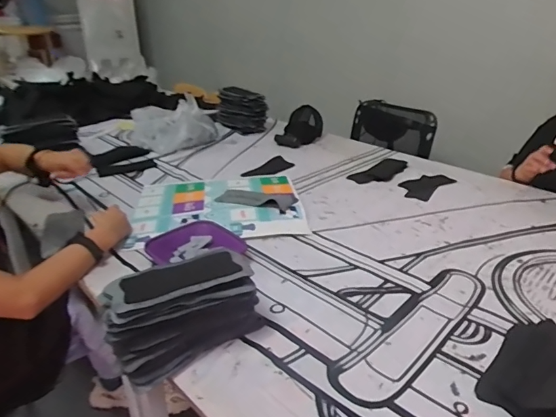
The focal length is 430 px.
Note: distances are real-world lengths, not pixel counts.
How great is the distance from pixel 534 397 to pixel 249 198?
0.871m

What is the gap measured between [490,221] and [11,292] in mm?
1140

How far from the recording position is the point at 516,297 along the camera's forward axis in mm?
871

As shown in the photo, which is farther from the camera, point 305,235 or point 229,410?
point 305,235

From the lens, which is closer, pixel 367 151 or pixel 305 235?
pixel 305 235

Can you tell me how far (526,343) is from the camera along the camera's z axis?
69.8 centimetres

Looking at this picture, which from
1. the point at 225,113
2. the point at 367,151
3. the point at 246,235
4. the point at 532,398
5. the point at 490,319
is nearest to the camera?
the point at 532,398

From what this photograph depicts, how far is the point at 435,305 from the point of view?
0.848m

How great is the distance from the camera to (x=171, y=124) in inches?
69.39

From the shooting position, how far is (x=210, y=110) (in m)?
2.353

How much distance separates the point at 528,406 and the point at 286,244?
2.056ft

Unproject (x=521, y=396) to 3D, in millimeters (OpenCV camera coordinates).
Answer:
(322, 248, 571)

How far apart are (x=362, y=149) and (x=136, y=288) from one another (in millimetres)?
1214

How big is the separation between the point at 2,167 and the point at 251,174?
2.634 feet

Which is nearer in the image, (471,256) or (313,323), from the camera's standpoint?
(313,323)

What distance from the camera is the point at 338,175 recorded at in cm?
148.0

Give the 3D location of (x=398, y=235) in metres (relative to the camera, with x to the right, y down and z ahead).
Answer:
(0.309, 0.068, 1.103)

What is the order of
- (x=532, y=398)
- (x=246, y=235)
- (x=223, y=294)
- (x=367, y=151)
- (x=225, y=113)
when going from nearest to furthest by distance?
(x=532, y=398) < (x=223, y=294) < (x=246, y=235) < (x=367, y=151) < (x=225, y=113)

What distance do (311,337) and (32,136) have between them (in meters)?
1.458

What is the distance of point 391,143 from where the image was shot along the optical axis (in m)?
2.423

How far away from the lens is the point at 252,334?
0.787 m

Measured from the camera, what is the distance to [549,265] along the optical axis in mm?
966

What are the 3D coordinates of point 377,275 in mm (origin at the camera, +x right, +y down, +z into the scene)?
(216, 145, 935)
